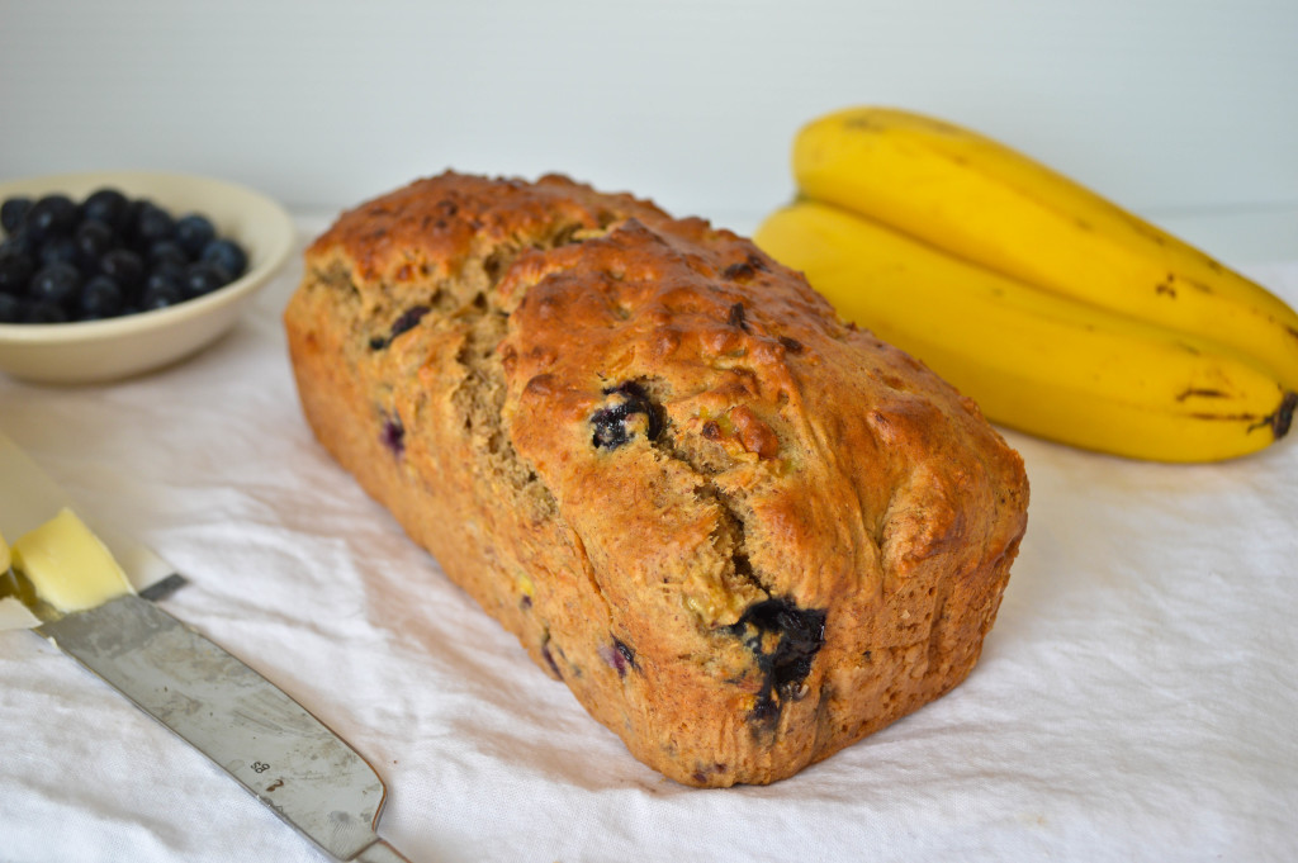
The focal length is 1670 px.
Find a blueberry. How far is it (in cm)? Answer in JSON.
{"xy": [780, 650], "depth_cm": 34.2}
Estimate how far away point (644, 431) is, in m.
0.359
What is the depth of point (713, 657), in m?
0.340
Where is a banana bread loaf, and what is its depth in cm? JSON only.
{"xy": [658, 464], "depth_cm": 35.4}
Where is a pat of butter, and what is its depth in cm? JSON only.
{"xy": [69, 564], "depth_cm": 40.1}
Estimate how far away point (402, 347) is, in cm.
41.9
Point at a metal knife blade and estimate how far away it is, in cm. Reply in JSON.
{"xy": [233, 720], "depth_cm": 36.7}
